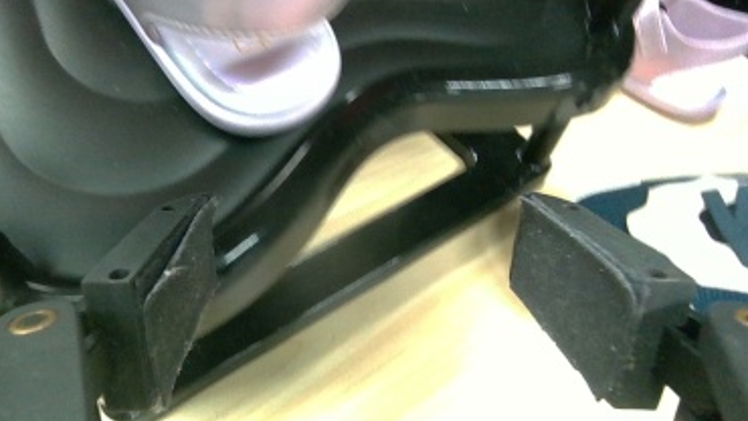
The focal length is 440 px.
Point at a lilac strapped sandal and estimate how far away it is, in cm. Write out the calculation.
Pixel: (692, 33)
Endpoints: (657, 108), (706, 1)
Size in pixels = sqrt((706 - 657)**2 + (108 - 1)**2) = 118 px
Actual size ~ 8.0 cm
Distance = focal length * actual size / size in pixels = 440 * 8.0 / 118 = 29.8 cm
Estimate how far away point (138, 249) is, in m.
0.074
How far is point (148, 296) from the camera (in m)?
0.067
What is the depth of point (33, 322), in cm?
6.2
